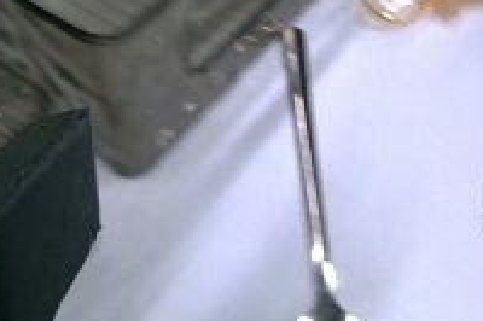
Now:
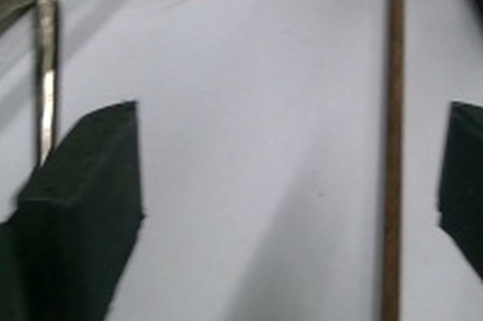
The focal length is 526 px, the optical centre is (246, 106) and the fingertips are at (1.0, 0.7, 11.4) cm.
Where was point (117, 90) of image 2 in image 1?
[355, 112]
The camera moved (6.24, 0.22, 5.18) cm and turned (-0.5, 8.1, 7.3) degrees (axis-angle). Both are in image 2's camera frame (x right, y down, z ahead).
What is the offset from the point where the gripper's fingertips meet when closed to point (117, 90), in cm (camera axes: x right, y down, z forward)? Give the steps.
Same point in image 1: (355, 112)
Lens distortion: small
Without the rotation = (355, 112) rotated by (0.5, -8.1, -7.3) degrees = (279, 98)
Disparity in x = 279 - 117 = 162 px
Pixels from centre = 279 - 246 = 33 px
Depth = (focal length · move right - pixels from centre · move ahead) / disparity = (526 · 6.24 - 33 · 5.18) / 162 = (3282.24 - 170.94) / 162 = 3111.3 / 162 = 19.2 cm
Right of the camera = (x - centre x) · depth / focal length = (117 - 246) · 19.2 / 526 = -4.7 cm
Down from the camera = (y - centre y) · depth / focal length = (90 - 106) · 19.2 / 526 = -0.6 cm
Offset = (right, down, depth) - fingertips = (-4.7, -0.6, 19.2) - (1.0, 0.7, 11.4) = (-5.7, -1.3, 7.8) cm
Between the fingers? no
